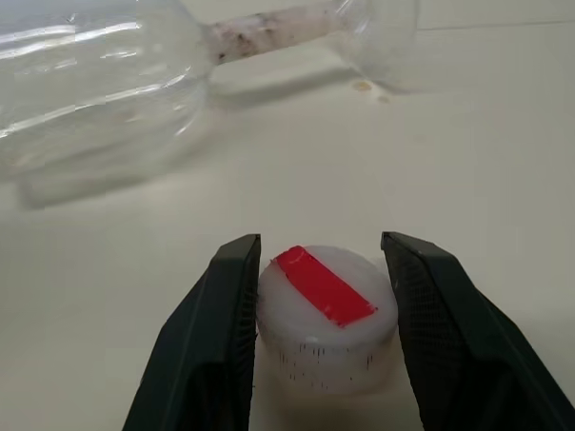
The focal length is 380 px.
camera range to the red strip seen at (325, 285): 9 cm
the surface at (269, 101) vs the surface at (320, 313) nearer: the surface at (320, 313)
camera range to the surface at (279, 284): 9 cm
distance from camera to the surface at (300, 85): 19 cm
